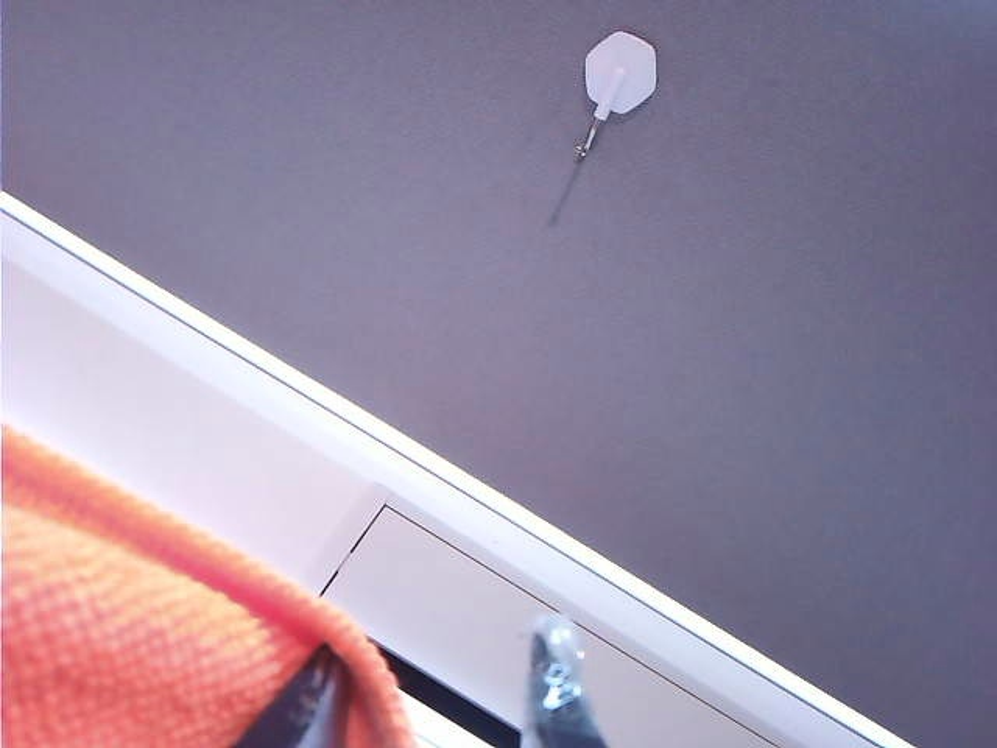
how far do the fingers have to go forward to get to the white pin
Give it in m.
0.261 metres
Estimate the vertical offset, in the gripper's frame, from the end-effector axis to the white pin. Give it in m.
0.036 metres up
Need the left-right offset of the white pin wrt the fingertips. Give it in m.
0.051 metres right
